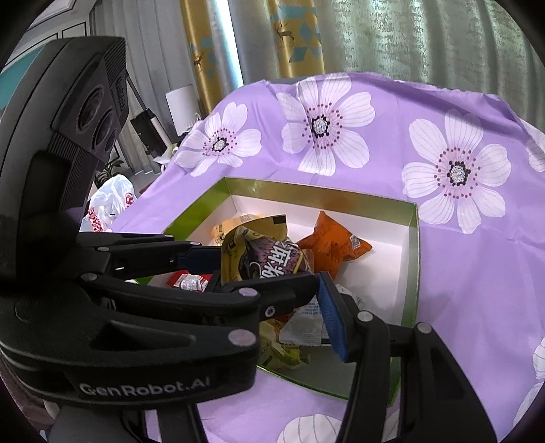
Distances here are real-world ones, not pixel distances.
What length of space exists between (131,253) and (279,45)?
94.4 centimetres

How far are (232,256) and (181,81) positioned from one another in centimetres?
135.5

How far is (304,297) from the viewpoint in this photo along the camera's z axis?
10.0 cm

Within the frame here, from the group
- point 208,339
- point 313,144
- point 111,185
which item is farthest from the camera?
point 111,185

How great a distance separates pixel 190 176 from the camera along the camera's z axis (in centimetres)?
47.9

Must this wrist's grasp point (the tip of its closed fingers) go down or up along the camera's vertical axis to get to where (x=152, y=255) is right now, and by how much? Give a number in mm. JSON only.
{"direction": "up", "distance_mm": 18}

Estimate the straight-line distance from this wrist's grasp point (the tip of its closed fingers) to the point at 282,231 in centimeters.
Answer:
3.1

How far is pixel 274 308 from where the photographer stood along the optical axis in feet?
0.26

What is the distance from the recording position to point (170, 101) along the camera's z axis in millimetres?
865

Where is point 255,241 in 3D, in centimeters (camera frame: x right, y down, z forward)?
(-1.0, 1.0, 11.2)

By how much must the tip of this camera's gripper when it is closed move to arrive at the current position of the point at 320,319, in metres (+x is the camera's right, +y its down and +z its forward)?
(0.035, 0.038, 0.016)

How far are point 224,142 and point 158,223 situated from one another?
30.1 cm

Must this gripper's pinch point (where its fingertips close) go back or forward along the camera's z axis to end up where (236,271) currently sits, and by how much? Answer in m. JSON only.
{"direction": "back", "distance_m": 0.019}

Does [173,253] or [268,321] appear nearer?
[173,253]

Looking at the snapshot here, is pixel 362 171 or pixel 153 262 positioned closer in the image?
pixel 153 262

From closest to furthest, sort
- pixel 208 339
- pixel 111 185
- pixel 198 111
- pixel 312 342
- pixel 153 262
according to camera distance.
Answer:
pixel 208 339, pixel 153 262, pixel 312 342, pixel 111 185, pixel 198 111

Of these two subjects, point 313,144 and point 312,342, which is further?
point 313,144

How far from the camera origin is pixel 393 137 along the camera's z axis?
12.76 inches

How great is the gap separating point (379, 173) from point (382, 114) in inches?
4.64

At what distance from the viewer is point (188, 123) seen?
3.141 ft

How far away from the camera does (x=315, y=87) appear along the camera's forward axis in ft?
1.22

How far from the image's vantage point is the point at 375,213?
8.79 inches

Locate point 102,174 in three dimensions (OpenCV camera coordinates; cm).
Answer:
(-178.9, -49.9, 159.5)

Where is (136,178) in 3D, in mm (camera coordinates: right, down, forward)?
(-1486, -479, 1869)

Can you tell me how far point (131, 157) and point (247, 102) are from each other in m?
2.02

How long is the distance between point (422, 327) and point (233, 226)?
226 millimetres

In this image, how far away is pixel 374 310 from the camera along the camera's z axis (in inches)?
7.21
